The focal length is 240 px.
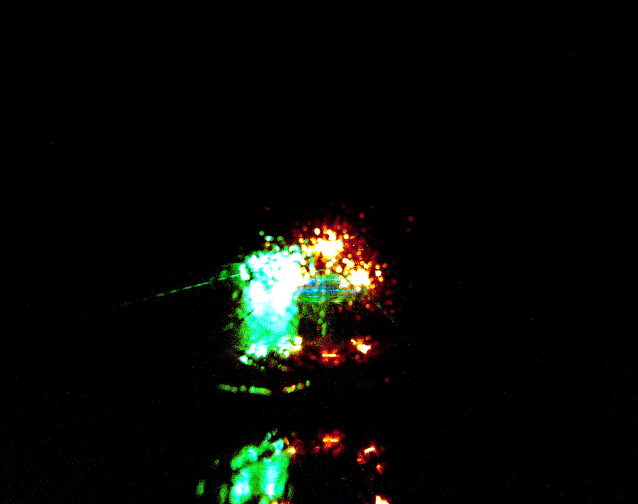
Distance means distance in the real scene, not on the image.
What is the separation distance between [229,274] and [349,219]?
37.9 ft

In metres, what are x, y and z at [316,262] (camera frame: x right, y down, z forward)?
(-0.15, 0.26, 5.40)

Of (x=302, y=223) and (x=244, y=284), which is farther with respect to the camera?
(x=244, y=284)

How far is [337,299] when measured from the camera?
5.21m

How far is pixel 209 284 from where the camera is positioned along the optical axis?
11159 millimetres

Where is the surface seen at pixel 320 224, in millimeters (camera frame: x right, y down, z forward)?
(-61, -593, 5483)

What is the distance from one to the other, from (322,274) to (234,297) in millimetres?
4152

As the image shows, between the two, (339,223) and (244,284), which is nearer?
(339,223)

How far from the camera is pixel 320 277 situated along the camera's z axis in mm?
5341

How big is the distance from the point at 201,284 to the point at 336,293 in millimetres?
8104

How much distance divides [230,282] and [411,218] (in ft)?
64.7

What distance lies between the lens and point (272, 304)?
23.1 ft

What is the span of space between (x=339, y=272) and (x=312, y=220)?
4.36 feet

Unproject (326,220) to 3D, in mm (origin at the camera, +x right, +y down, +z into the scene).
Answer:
(56, -673, 5479)

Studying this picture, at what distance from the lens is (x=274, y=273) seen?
15125 millimetres

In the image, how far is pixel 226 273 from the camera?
1458 cm

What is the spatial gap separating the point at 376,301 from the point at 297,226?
3.53 meters

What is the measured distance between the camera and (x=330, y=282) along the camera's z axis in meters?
5.34

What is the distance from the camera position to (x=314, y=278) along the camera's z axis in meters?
5.39

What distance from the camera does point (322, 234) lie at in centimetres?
544
